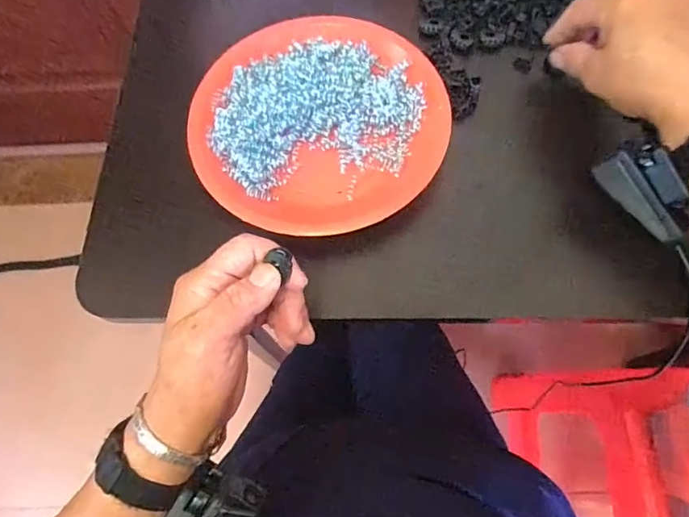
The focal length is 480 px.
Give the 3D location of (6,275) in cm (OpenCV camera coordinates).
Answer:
(-86.3, 4.3, 124.9)

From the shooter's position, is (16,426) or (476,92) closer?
(476,92)

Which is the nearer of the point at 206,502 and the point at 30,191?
the point at 206,502

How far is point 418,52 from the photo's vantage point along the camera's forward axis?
0.380 metres

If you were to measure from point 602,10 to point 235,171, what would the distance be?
0.276 metres

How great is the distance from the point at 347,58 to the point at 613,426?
525 millimetres

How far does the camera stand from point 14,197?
1429 mm

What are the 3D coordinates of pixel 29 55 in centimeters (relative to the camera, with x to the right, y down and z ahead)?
(-67.8, -43.8, 105.5)

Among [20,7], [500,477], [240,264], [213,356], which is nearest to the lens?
[213,356]

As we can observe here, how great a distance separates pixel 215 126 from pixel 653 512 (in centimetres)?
61.1

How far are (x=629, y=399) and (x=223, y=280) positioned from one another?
524 mm

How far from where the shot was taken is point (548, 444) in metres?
0.959

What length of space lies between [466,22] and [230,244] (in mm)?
294

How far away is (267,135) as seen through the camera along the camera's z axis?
0.367 m

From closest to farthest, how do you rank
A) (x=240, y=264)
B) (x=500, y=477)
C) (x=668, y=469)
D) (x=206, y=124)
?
(x=240, y=264) < (x=206, y=124) < (x=500, y=477) < (x=668, y=469)

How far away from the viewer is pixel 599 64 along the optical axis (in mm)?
315

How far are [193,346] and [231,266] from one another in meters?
0.050

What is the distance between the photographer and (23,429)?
1.358 meters

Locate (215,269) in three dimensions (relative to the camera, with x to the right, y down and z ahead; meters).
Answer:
(-0.072, 0.006, 0.268)

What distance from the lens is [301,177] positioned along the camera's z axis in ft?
1.221

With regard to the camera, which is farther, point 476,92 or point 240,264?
point 476,92

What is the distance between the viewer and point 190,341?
0.244 m

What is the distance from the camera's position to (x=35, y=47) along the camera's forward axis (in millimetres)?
1032
